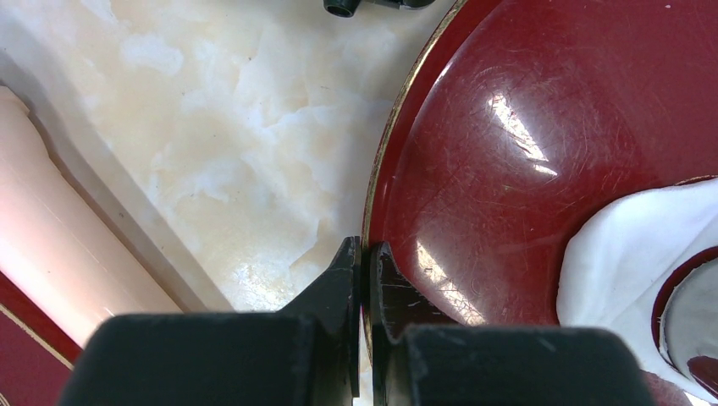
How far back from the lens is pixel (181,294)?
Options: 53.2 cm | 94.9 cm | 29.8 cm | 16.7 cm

16.7 cm

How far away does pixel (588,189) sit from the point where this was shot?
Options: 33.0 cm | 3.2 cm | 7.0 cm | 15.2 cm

15.2 cm

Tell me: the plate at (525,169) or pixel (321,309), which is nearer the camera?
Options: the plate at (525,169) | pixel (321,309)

pixel (321,309)

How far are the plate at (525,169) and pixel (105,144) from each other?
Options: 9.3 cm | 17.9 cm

17.9 cm

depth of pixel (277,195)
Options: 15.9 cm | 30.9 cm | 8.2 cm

15.9 cm

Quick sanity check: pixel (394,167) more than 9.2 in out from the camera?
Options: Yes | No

No

